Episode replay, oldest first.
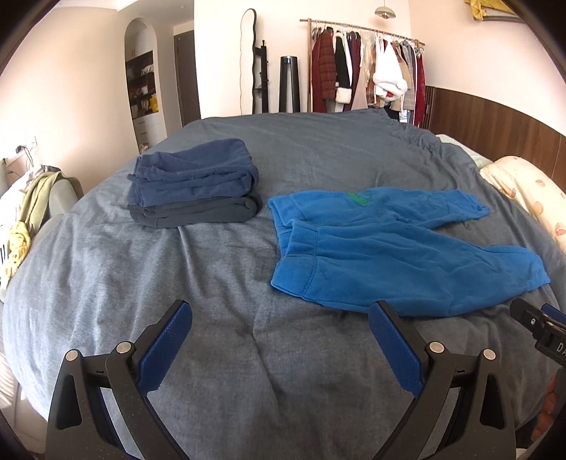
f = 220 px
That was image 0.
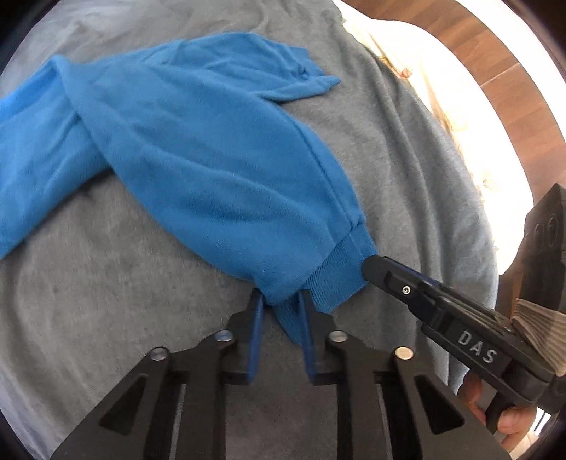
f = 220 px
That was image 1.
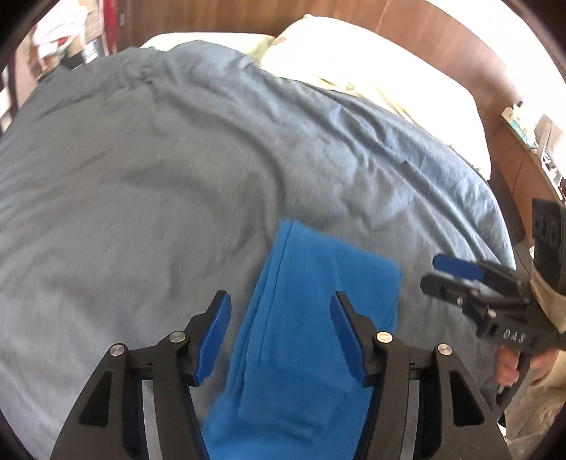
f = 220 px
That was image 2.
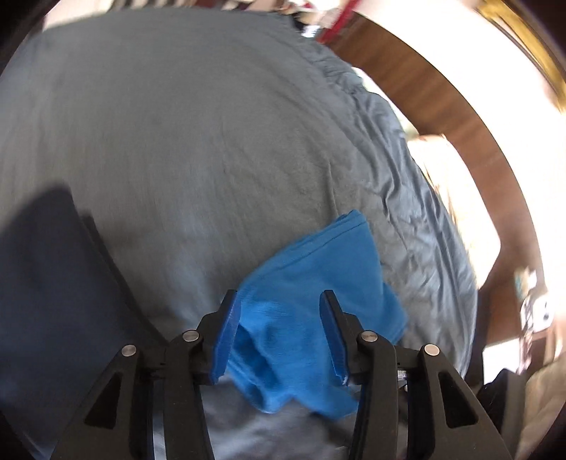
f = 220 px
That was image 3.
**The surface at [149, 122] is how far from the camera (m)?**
0.214 m

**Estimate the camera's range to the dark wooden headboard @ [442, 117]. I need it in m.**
0.737 m

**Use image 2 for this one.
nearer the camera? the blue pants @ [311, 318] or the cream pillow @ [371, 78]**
the blue pants

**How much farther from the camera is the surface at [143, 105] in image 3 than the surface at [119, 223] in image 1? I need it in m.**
0.115 m

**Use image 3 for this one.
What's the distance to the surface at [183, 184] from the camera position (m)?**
0.211 m

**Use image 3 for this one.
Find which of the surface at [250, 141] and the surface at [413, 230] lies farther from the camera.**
the surface at [413, 230]

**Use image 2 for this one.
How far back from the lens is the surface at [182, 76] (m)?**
0.326 m

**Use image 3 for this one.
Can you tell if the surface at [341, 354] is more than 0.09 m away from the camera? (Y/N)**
N

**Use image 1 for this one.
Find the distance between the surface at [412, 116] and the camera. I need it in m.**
0.234 m

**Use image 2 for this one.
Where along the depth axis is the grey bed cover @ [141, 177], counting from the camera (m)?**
0.226 m

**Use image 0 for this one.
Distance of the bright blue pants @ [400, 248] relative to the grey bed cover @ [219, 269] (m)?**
0.262 m

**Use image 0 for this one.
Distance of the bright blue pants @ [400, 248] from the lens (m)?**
0.285 m

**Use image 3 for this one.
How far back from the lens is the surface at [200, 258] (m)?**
0.193 m

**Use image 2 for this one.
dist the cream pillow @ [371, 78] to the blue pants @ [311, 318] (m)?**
0.484 m

